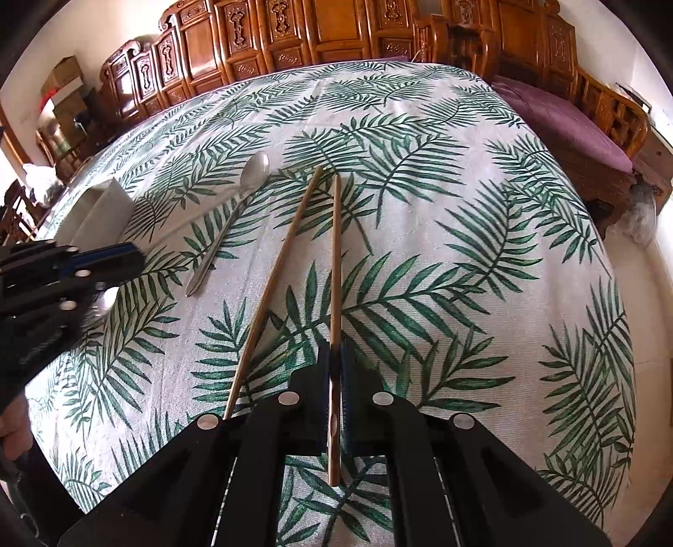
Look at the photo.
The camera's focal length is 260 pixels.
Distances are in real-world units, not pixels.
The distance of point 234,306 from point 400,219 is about 0.123 m.
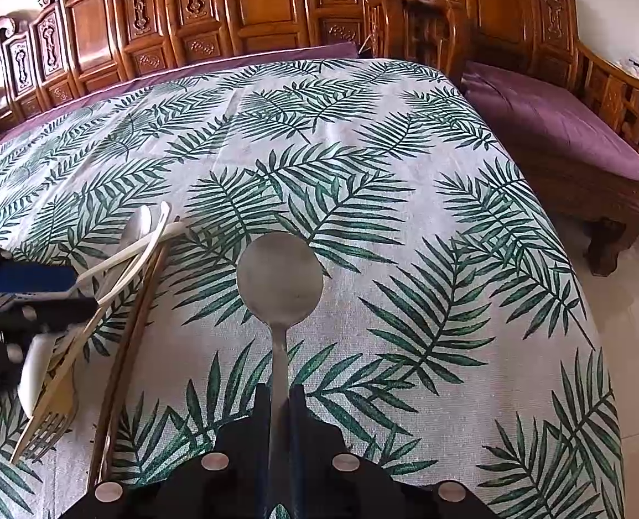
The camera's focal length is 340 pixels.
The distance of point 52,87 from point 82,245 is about 1.462 m.
